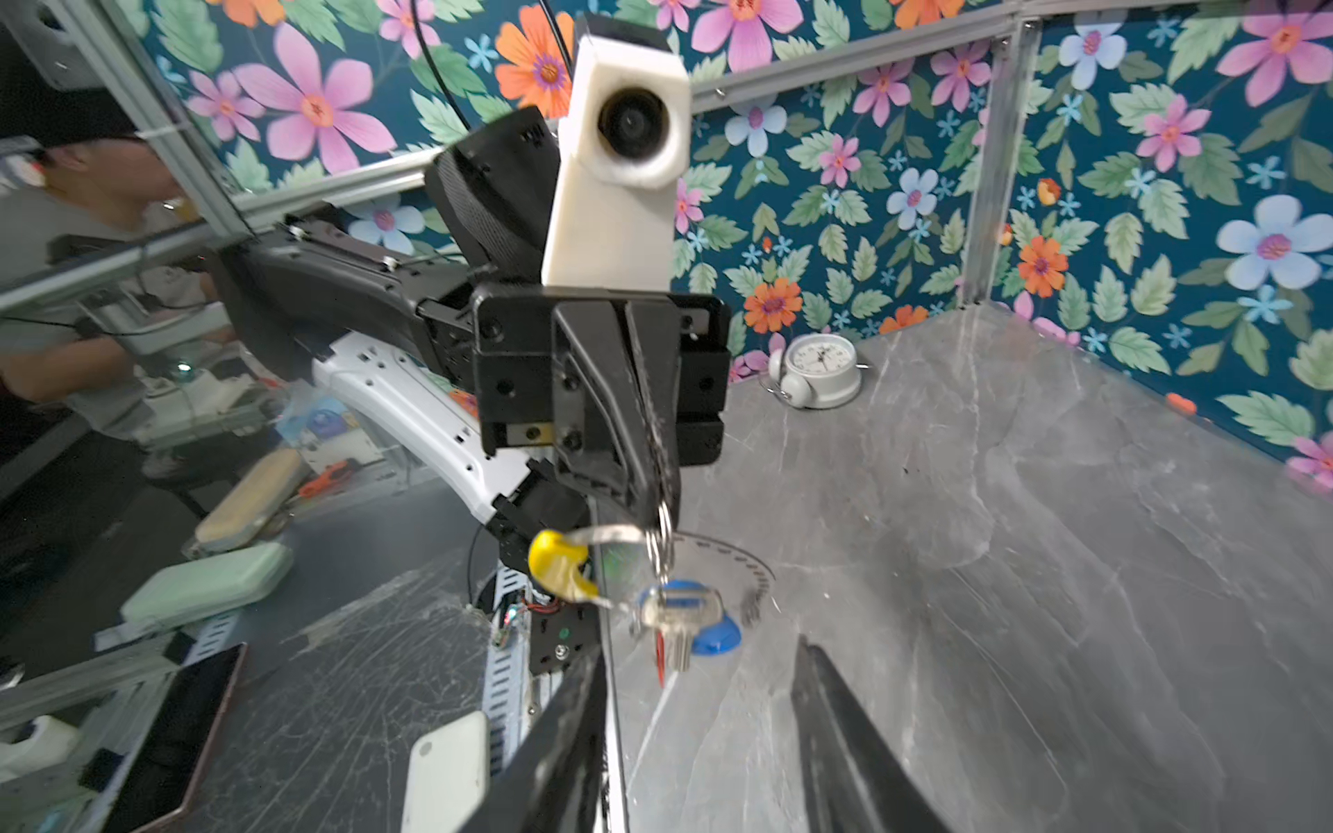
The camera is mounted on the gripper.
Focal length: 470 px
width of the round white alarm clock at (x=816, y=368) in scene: 13 centimeters
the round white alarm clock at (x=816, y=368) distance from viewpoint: 68 centimeters
